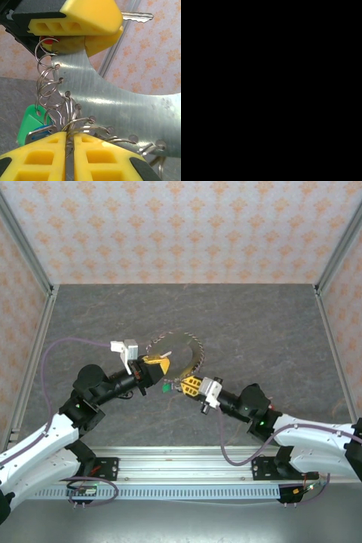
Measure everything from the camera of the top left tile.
am i left of the silver key seen at (137, 17)
(A) No
(B) Yes
B
Vertically, in the tool's frame, how far is it from the tool tip's line to the silver key seen at (137, 17)?
(A) down: 59 mm
(B) up: 59 mm
B
Can you tell how far the silver key seen at (137, 17) is from the camera?
(A) 116 mm
(B) 63 mm
(C) 34 mm
A
